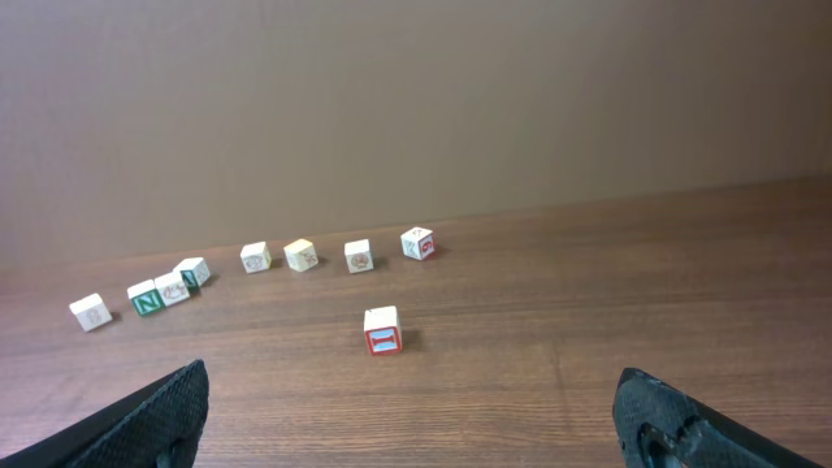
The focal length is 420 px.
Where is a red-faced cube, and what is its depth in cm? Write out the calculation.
Pixel: (382, 329)
Edges: (378, 308), (386, 354)
Apparent span = sqrt((386 - 378)**2 + (354 - 308)**2) = 47 px
Physical span ~ 4.2 cm
Depth = focal length * physical span / apparent span = 420 * 4.2 / 47 = 37.5 cm
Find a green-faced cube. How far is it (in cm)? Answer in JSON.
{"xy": [146, 298], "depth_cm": 51.0}
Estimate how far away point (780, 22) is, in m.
0.484
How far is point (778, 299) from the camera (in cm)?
36.1
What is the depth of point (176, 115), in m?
0.585
